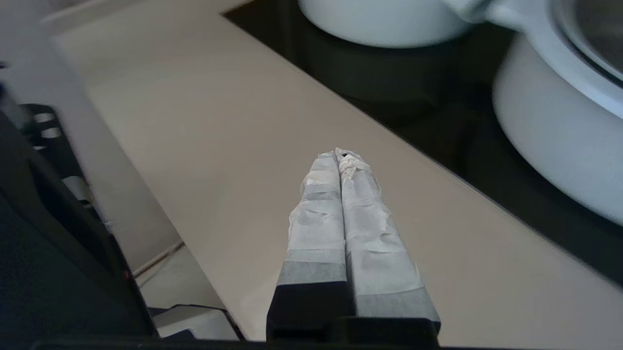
**Please report the distance between the lens and point (x=240, y=299).**
277 mm

**Which one is more distant from the lens: point (x=606, y=176) or point (x=143, y=114)?**
point (x=143, y=114)

**Roughly how far is point (x=143, y=114) from point (x=537, y=248) in the actual scene?**
491 mm

**What's the z-distance of point (x=521, y=282) from the camera?**
267 mm

**From where the camera sits, does point (x=204, y=43) lie nearer than point (x=590, y=317)? Reply YES or NO.**
NO

**How far away from the viewer does point (x=537, y=248) sit?**
282 mm

